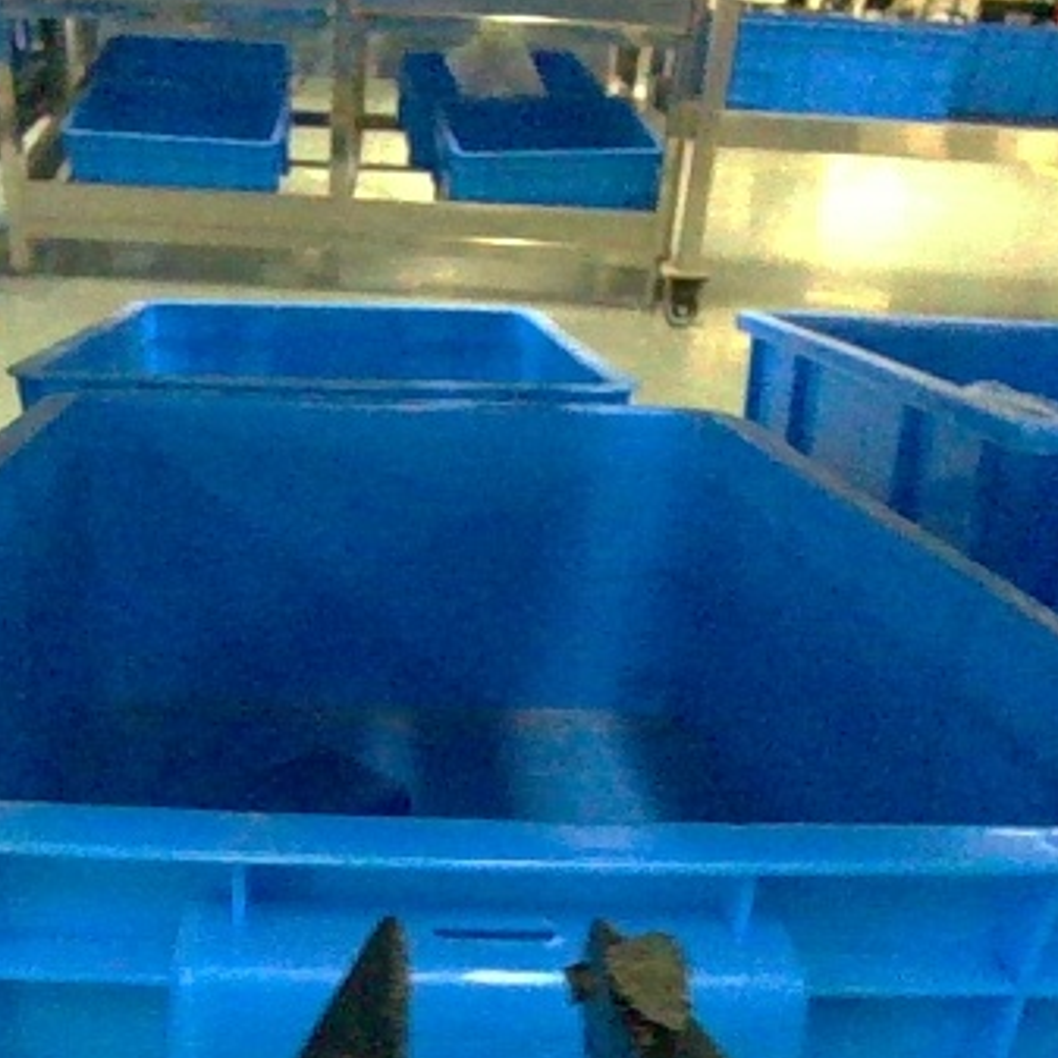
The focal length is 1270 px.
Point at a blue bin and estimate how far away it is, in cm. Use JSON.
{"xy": [171, 343], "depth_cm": 100.1}
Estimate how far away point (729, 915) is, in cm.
20.9
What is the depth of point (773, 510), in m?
0.500
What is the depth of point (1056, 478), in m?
0.578
